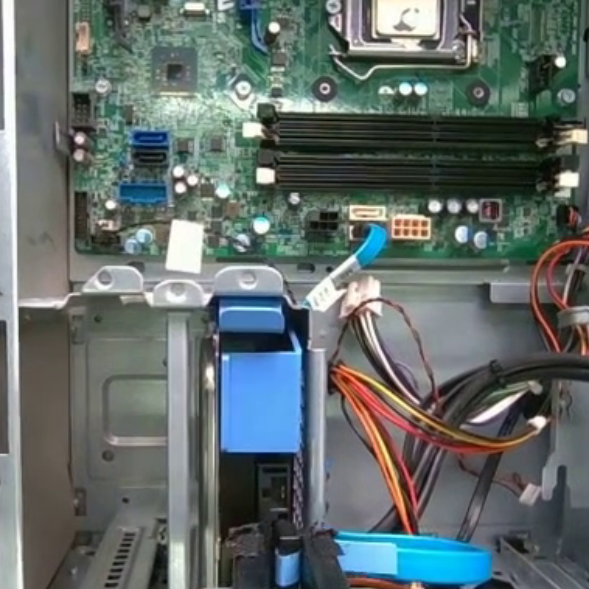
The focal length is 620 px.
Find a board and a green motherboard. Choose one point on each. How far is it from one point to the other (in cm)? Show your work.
Board: at (199, 103), depth ≈ 29.8 cm
Green motherboard: at (278, 95), depth ≈ 29.9 cm
Difference in the image plane ≈ 3.9 cm
Depth difference = 29.9 - 29.8 = 0.1 cm
Straight-line distance = √(difference in the image plane² + depth difference²) = √(3.9² + 0.1²) = 3.9 cm
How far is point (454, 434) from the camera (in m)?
0.245
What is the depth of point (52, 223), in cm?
27.3
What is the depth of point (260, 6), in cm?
29.6
